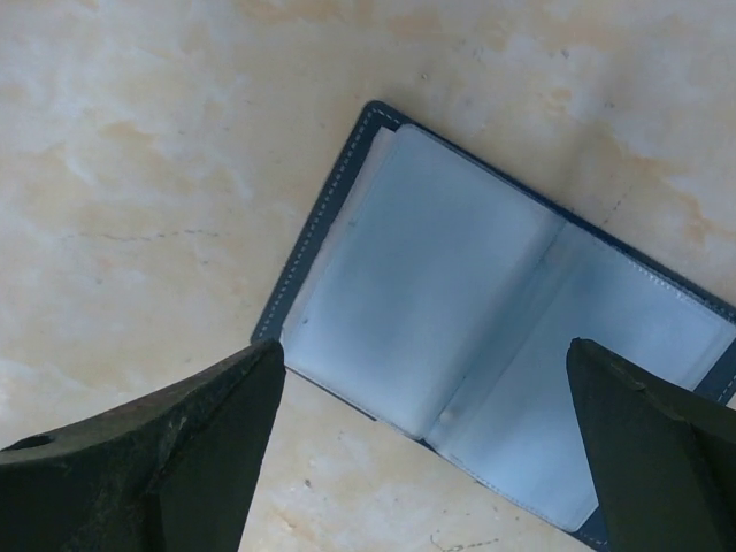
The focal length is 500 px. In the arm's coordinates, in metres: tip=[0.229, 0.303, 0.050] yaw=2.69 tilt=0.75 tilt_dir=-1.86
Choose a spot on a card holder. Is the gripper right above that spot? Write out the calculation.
Card holder: pixel (449, 275)
Where the gripper would land: (438, 330)
Error right in the picture ≈ 0.004 m
Error up in the picture ≈ 0.020 m
Picture right, in the arm's axes = (cos(yaw), sin(yaw)) = (cos(2.69), sin(2.69)) = (-0.900, 0.436)
Picture up, in the arm's axes = (-sin(yaw), cos(yaw)) = (-0.436, -0.900)
Move = error right * picture right + error up * picture up = 0.004 * (-0.900, 0.436) + 0.020 * (-0.436, -0.900) = (-0.012, -0.016) m
Target = tip + move = (0.229, 0.303) + (-0.012, -0.016) = (0.217, 0.287) m
Length of the move = sqrt((-0.012)^2 + (-0.016)^2) = 0.02000 m
Lined up (within 0.02 m)? 0.02000 >= 0.02, so no
